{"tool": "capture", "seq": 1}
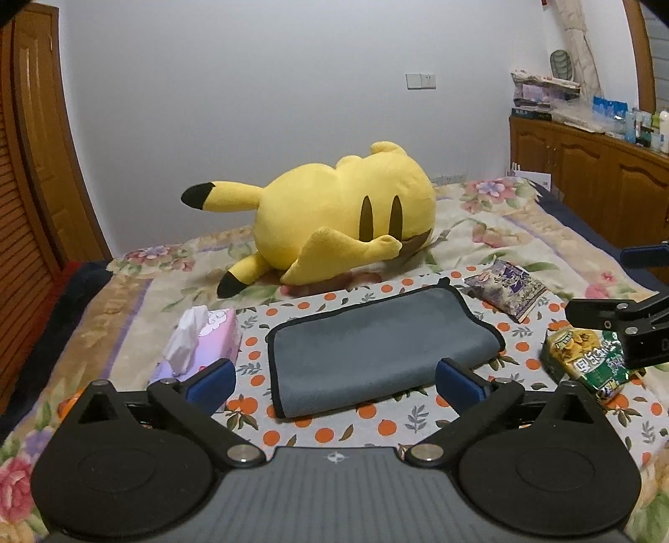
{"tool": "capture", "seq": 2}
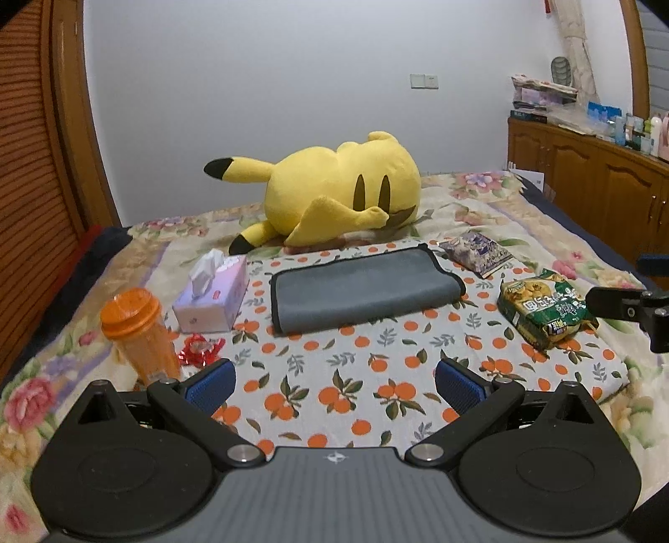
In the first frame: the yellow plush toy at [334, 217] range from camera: 57.6 cm
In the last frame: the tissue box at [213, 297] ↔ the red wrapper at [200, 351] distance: 8.4 cm
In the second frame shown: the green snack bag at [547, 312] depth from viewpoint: 36.9 cm
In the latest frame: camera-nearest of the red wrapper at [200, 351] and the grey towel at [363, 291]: The red wrapper
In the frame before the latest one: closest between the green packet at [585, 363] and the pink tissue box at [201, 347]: The green packet
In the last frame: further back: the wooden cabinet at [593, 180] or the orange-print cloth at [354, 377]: The wooden cabinet
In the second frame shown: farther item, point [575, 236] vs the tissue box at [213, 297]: Point [575, 236]
